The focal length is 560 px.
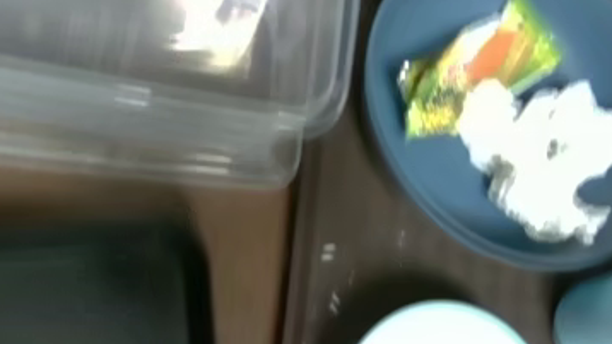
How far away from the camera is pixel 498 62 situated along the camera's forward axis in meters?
0.376

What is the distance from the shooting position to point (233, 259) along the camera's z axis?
313mm

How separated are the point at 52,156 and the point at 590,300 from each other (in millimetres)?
316

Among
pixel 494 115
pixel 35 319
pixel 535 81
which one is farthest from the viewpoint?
pixel 535 81

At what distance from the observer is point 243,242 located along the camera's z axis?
317 mm

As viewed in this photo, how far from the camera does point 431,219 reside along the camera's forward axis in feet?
1.148

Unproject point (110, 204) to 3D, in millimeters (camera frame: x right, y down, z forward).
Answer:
(-110, 18, 302)

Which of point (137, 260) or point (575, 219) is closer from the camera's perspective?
point (137, 260)

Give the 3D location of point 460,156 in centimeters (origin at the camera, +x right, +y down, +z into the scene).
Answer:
(9.8, -0.9, 36.9)

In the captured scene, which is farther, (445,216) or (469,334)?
(445,216)

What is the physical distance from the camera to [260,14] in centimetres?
35.7

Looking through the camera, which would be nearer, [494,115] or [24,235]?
[24,235]

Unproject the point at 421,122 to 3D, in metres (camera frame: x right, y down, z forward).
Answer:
(0.070, -0.030, 0.351)

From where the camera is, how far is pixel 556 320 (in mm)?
352

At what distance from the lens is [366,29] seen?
0.378m

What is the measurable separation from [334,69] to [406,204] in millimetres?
131

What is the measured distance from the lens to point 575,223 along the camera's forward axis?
34.1 centimetres

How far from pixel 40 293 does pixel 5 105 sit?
0.326 feet

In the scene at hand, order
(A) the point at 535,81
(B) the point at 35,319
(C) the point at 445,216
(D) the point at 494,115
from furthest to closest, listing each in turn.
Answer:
1. (A) the point at 535,81
2. (D) the point at 494,115
3. (C) the point at 445,216
4. (B) the point at 35,319

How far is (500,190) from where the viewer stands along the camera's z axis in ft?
1.140

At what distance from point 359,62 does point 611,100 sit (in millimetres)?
165

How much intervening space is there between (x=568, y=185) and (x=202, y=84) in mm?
227

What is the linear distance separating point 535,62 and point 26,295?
339 millimetres
